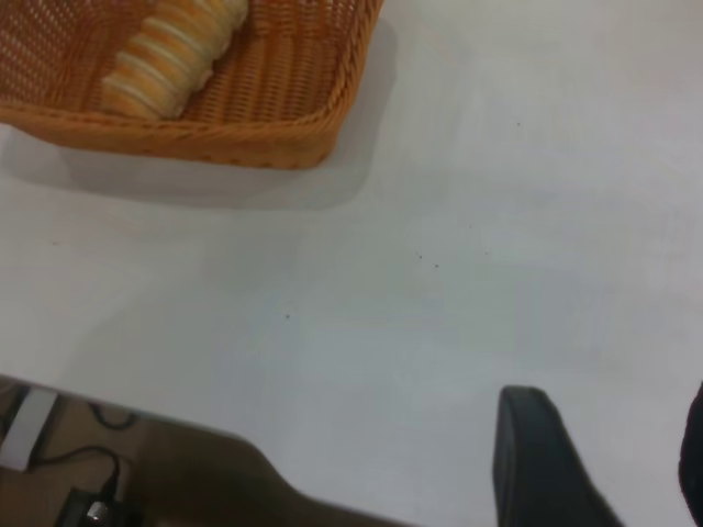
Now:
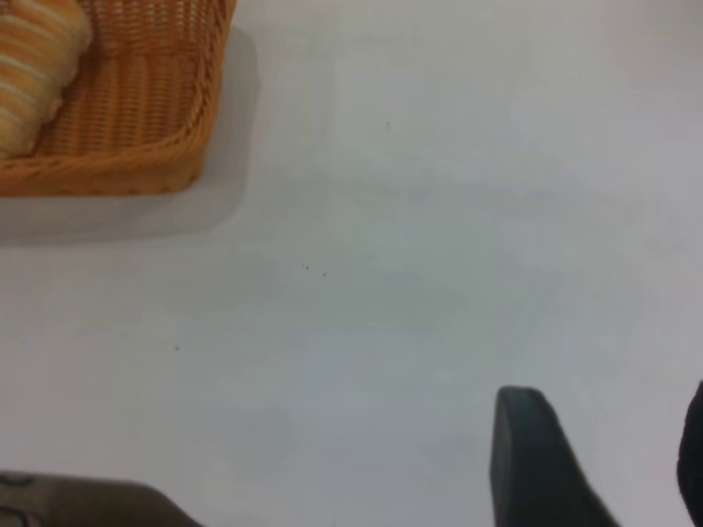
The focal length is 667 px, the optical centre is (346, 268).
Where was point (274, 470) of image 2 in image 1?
[364, 446]
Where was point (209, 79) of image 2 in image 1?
[353, 63]
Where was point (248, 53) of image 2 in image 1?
[390, 42]
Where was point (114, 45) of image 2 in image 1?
[265, 24]
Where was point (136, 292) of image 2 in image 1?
[257, 259]
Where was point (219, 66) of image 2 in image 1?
[363, 52]
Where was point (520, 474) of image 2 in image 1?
on the gripper
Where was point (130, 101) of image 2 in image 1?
[273, 79]
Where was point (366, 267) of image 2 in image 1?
[479, 264]
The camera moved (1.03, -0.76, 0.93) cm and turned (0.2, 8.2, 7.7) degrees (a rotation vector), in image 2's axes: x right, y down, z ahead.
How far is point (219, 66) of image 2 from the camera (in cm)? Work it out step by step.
Same point in image 1: (363, 52)
Lens distortion: small
Corrected for the turn = (363, 52) rotated by (-0.2, -8.2, -7.7) degrees = (238, 59)
Parallax in x = 238 - 219 = 19 px
Pixels from centre = 238 - 346 = -108 px
Depth = (focal length * move right - pixels from centre * move ahead) / parallax = (667 * 1.03 - (-108) * 0.93) / 19 = (687.01 - (-100.44)) / 19 = 787.45 / 19 = 41.4 cm
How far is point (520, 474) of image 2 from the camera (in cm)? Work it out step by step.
Same point in image 1: it moves with the camera, so can't triangulate
Depth ≈ 9.4 cm
